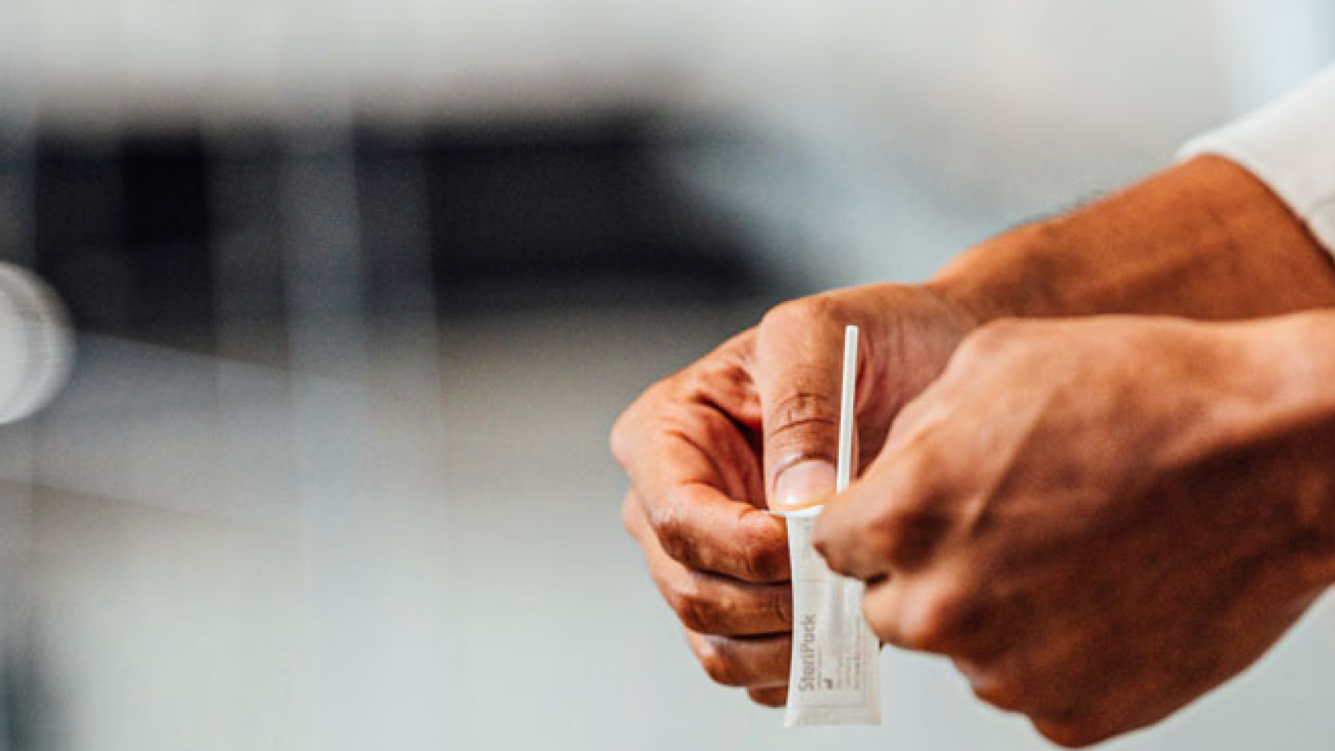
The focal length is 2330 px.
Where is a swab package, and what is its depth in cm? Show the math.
Position in the image: (831, 604)
Edge pixels: (827, 721), (847, 326)
Apparent size = sqrt((847 - 827)**2 + (721 - 326)**2) = 396 px
Physical size ~ 7.3 cm
Depth = focal length * physical size / apparent size = 2330 * 7.3 / 396 = 43.0 cm
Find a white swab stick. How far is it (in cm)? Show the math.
Position in the image: (847, 408)
Edge pixels: (841, 490), (854, 326)
Apparent size = sqrt((854 - 841)**2 + (490 - 326)**2) = 165 px
Physical size ~ 3.2 cm
Depth = focal length * physical size / apparent size = 2330 * 3.2 / 165 = 45.2 cm
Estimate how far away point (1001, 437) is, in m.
0.36
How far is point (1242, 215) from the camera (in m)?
0.56
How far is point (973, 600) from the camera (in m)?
0.36
